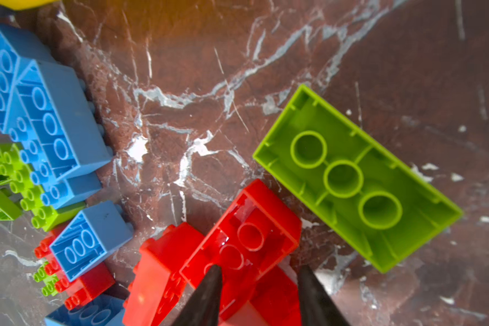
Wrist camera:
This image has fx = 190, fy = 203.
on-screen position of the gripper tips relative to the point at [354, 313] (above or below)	above
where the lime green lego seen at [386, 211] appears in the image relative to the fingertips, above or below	above
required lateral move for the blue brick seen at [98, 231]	left
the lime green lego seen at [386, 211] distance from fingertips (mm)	64
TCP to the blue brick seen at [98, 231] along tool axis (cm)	3.0
